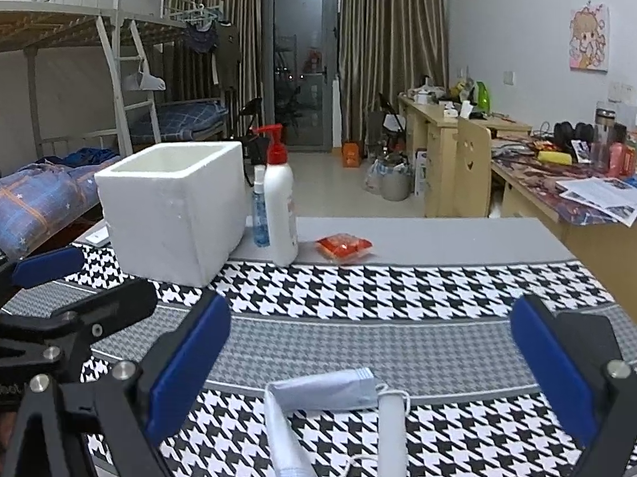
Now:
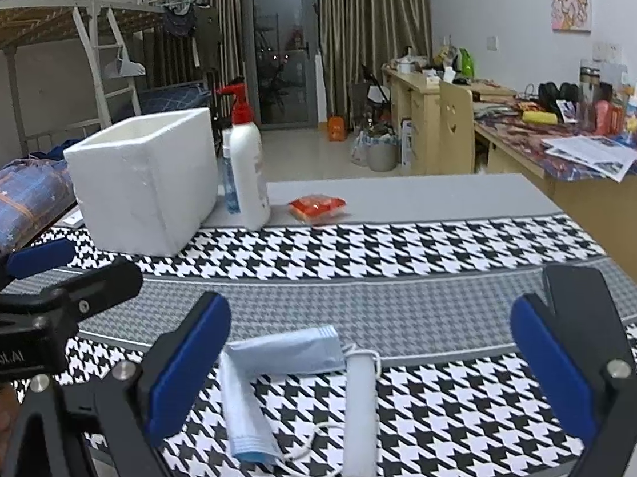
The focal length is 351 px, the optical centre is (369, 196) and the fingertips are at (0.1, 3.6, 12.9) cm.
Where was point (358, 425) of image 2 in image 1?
[390, 457]
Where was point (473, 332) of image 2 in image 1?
[492, 374]
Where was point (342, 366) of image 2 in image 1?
[374, 404]
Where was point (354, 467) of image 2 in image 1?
out of view
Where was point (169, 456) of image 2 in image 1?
out of view
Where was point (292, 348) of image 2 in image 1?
[332, 388]
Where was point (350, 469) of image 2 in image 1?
out of view
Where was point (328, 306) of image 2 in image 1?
[359, 347]
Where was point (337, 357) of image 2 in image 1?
[371, 396]
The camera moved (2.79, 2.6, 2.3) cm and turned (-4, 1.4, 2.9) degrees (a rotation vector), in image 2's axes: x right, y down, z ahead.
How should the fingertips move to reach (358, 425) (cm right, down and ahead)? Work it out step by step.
Same point in image 1: (390, 457)
Lens distortion: too large to triangulate
Depth ≈ 20.1 cm
Right of the camera ≈ -0.8 cm
Down from the camera ≈ 15.6 cm
From the fingertips = (right, down, depth) - fingertips = (-0.8, 15.6, 20.1) - (0.1, 3.6, 12.9) = (-0.9, 12.0, 7.2) cm
Between the fingers? no
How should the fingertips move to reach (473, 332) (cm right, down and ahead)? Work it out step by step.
Same point in image 1: (492, 374)
Lens distortion: too large to triangulate
Depth ≈ 29.5 cm
Right of the camera ≈ 9.5 cm
Down from the camera ≈ 12.5 cm
From the fingertips = (right, down, depth) - fingertips = (9.5, 12.5, 29.5) - (0.1, 3.6, 12.9) = (9.4, 8.9, 16.6) cm
Between the fingers? no
